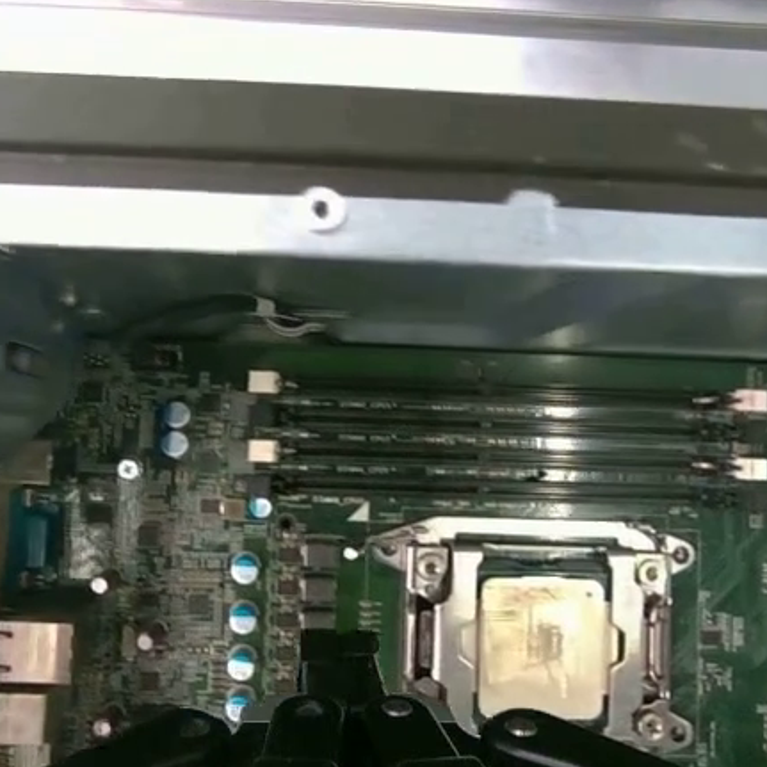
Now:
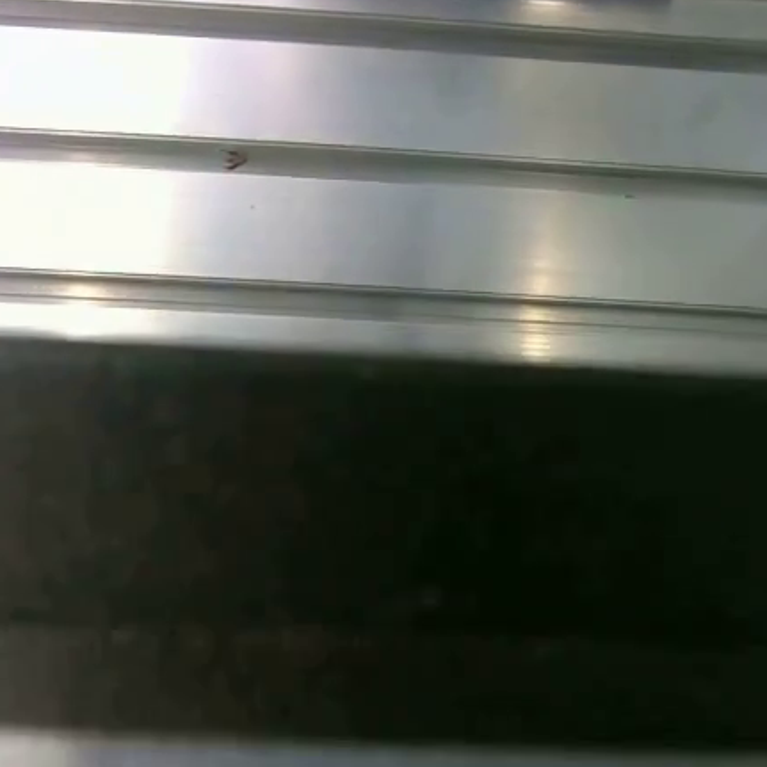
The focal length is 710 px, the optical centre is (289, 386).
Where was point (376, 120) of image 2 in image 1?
[584, 95]
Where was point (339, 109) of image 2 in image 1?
[556, 87]
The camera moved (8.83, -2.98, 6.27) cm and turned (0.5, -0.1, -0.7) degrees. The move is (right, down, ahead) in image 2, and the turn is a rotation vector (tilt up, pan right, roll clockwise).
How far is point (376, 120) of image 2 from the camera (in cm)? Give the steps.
In image 1: (584, 95)
Lens distortion: small
Corrected for the turn = (584, 95) rotated by (-0.5, 0.1, 0.7) degrees = (588, 106)
Disparity in x = 588 - 376 = 212 px
Pixels from centre = 588 - 289 = 299 px
Depth = (focal length * move right - pixels from centre * move ahead) / disparity = (710 * 8.83 - 299 * 6.27) / 212 = (6269.3 - 1874.73) / 212 = 4394.57 / 212 = 20.7 cm
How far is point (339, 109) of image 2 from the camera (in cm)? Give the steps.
In image 1: (556, 87)
Lens distortion: small
Corrected for the turn = (556, 87) rotated by (-0.5, 0.1, 0.7) degrees = (560, 97)
Disparity in x = 560 - 339 = 221 px
Pixels from centre = 560 - 289 = 271 px
Depth = (focal length * move right - pixels from centre * move ahead) / disparity = (710 * 8.83 - 271 * 6.27) / 221 = (6269.3 - 1699.17) / 221 = 4570.13 / 221 = 20.7 cm
